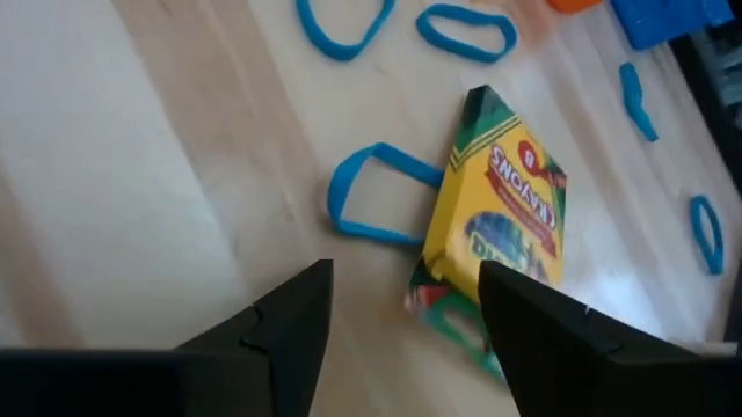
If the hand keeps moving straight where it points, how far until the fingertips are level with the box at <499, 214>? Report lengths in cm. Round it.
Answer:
about 4 centimetres
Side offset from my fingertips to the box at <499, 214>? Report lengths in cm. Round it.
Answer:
right by 4 centimetres
